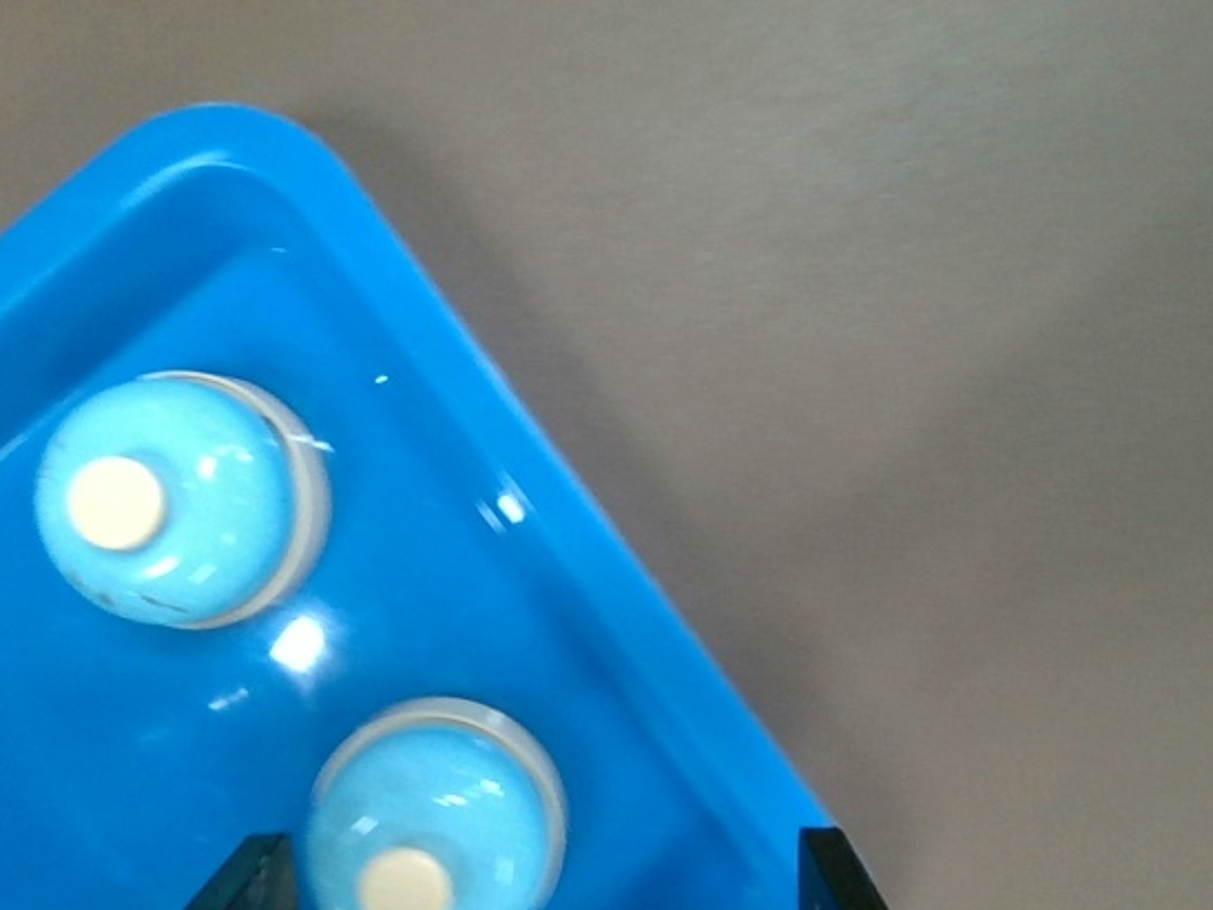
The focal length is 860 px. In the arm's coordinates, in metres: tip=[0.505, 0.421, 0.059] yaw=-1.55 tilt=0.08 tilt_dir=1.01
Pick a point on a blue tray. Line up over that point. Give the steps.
Blue tray: at (83, 758)
Spot straight below the gripper: (576, 743)
Offset right in the image ≈ -0.135 m
Offset up in the image ≈ -0.004 m
Image right, in the arm's axes = (cos(yaw), sin(yaw)) = (cos(-1.55), sin(-1.55)) = (0.021, -1.000)
Image up, in the arm's axes = (-sin(yaw), cos(yaw)) = (1.000, 0.021)
Move = offset right * image right + offset up * image up = -0.135 * (0.021, -1.000) + (-0.004) * (1.000, 0.021) = (-0.007, 0.135) m
New position = tip + move = (0.505, 0.421) + (-0.007, 0.135) = (0.498, 0.556) m
Length of the move = sqrt((-0.007)^2 + 0.135^2) = 0.135 m
Lined up before moving (within 0.02 m)? 0.135 >= 0.02, so no
